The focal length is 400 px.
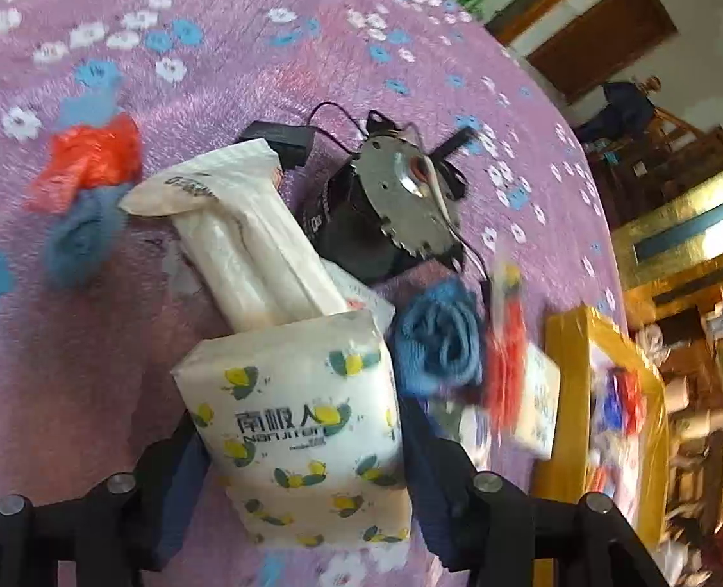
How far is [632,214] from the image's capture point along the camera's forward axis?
8.124 feet

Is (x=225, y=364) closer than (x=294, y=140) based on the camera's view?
Yes

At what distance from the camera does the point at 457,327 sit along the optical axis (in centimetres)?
16.0

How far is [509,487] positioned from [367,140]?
13.6 centimetres

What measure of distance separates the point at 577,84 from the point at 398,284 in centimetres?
532.4

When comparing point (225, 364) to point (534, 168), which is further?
point (534, 168)

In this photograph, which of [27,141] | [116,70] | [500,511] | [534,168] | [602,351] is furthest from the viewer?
[534,168]

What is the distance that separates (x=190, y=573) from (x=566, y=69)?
5.378 meters

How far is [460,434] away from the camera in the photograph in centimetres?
16.7

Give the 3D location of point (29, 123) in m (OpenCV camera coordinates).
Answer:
(-0.146, -0.080, 0.118)

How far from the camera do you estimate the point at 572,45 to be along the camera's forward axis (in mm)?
3520

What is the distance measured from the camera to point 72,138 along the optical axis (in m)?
0.099

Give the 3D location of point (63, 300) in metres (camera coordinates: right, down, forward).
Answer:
(-0.107, 0.002, 0.113)

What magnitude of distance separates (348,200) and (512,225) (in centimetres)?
21.4

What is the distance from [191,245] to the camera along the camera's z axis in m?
0.133

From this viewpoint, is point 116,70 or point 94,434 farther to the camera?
point 116,70

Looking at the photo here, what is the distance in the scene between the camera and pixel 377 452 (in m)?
0.096

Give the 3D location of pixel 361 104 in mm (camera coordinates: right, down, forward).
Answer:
(3, -131, 251)

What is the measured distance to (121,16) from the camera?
0.164 m

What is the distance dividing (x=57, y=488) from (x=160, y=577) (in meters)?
0.049

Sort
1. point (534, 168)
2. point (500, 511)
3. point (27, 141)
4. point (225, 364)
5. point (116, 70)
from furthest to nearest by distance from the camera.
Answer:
point (534, 168) → point (116, 70) → point (27, 141) → point (225, 364) → point (500, 511)

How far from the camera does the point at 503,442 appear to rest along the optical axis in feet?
0.720

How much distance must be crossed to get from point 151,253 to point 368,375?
0.104 m
